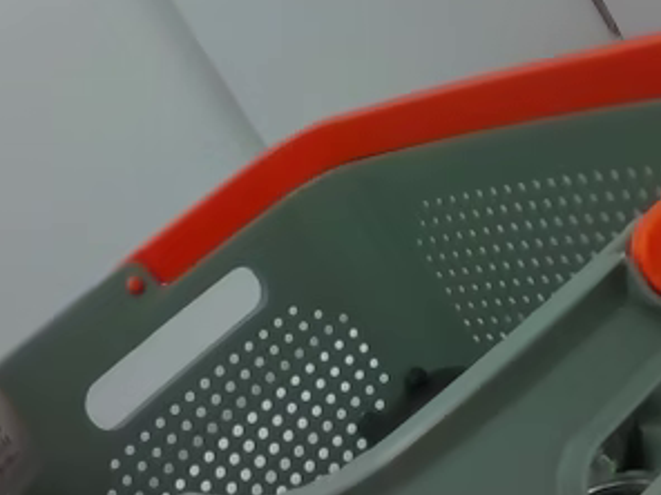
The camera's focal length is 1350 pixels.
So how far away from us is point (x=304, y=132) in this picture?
0.666 meters.
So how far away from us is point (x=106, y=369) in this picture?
0.637 meters.
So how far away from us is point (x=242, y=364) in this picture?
0.670 meters.
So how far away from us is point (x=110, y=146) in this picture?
0.909 meters.
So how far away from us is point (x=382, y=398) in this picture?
0.694 meters.
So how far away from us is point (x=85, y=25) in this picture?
0.891 meters.
